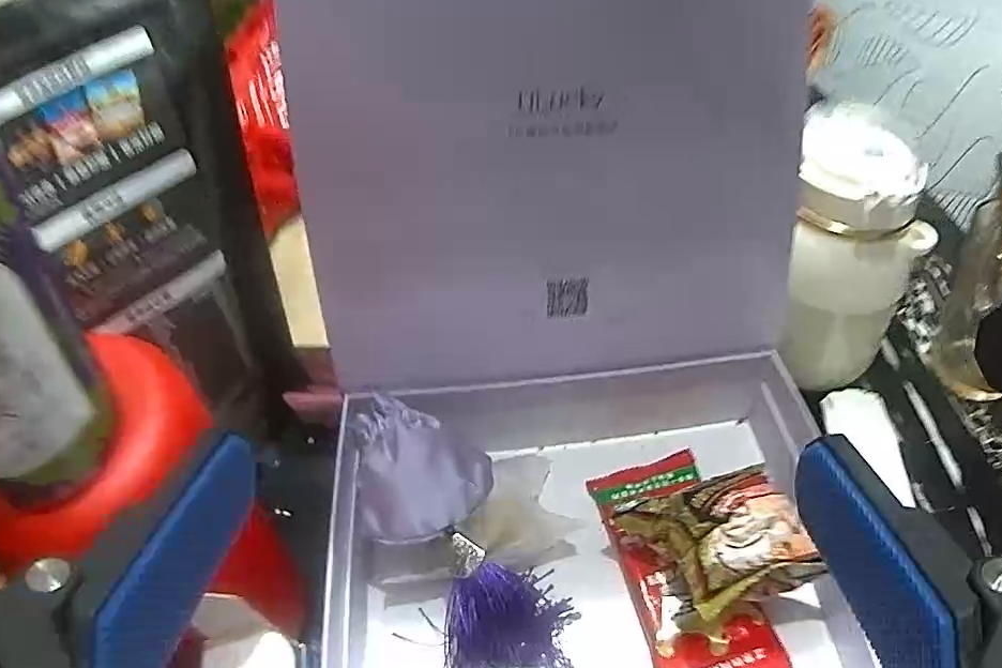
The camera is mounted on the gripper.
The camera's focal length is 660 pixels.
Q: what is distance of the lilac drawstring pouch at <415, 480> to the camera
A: Approximately 25.4 cm.
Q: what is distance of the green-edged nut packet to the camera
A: Approximately 23.2 cm.
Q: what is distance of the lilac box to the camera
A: Approximately 26.1 cm.
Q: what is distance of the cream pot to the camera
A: Approximately 30.3 cm.
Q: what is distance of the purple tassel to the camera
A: Approximately 23.3 cm.
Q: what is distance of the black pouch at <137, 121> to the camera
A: Approximately 22.2 cm.
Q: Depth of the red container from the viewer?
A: Approximately 18.3 cm.
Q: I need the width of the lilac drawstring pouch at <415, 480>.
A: Approximately 5.7 cm.
